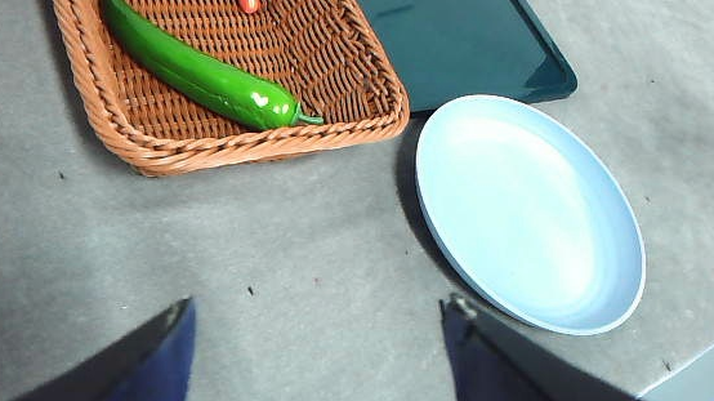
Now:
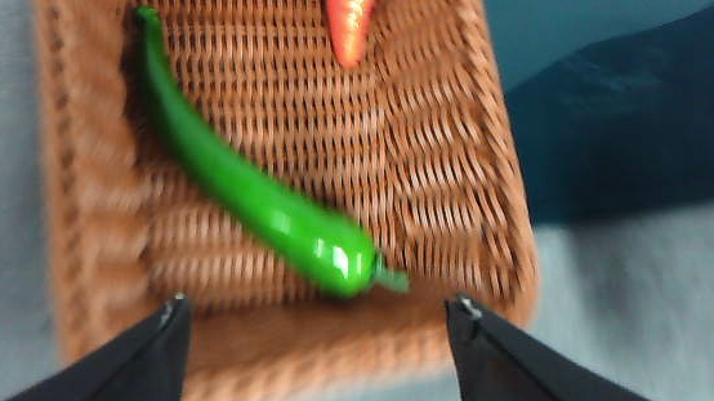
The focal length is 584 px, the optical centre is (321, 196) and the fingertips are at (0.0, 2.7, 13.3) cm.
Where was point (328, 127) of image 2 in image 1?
[244, 50]
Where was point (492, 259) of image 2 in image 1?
[375, 95]
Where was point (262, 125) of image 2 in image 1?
[198, 47]
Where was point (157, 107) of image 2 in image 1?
[123, 28]
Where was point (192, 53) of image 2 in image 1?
[140, 7]
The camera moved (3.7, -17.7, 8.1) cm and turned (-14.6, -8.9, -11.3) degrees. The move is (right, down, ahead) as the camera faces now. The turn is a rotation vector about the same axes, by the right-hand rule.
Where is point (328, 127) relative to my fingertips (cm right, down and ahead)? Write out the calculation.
Same point in image 1: (244, 50)
Lens distortion: small
Corrected for the turn = (244, 50) rotated by (14.6, 8.9, 11.3) degrees = (381, -126)
Disparity in y = -126 − 127 = -253 px
Pixels from centre = -126 − 196 = -322 px
Depth = (focal length × move down − pixels from centre × move ahead) ÷ disparity = (584 × (-17.7) − (-322) × 8.1) ÷ (-253) = (-10336.8 − (-2608.2)) ÷ (-253) = -7728.6 ÷ (-253) = 30.5 cm
Right of the camera = (x − centre x) × depth ÷ focal length = (328 − 321) × 30.5 ÷ 584 = 0.4 cm
Down from the camera = (y − centre y) × depth ÷ focal length = (127 − 196) × 30.5 ÷ 584 = -3.6 cm
Offset = (right, down, depth) − fingertips = (0.4, -3.6, 30.5) − (0.0, 2.7, 13.3) = (0.4, -6.3, 17.2) cm
Between the fingers? no
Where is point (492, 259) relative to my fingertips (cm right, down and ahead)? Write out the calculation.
Same point in image 1: (375, 95)
Lens distortion: small
Corrected for the turn = (375, 95) rotated by (14.6, 8.9, 11.3) degrees = (514, -50)
Disparity in y = -50 − 259 = -309 px
Pixels from centre = -50 − 196 = -246 px
Depth = (focal length × move down − pixels from centre × move ahead) ÷ disparity = (584 × (-17.7) − (-246) × 8.1) ÷ (-309) = (-10336.8 − (-1992.6)) ÷ (-309) = -8344.2 ÷ (-309) = 27.0 cm
Right of the camera = (x − centre x) × depth ÷ focal length = (492 − 321) × 27.0 ÷ 584 = 7.9 cm
Down from the camera = (y − centre y) × depth ÷ focal length = (259 − 196) × 27.0 ÷ 584 = 2.9 cm
Offset = (right, down, depth) − fingertips = (7.9, 2.9, 27.0) − (0.0, 2.7, 13.3) = (7.9, 0.2, 13.7) cm
Between the fingers? no
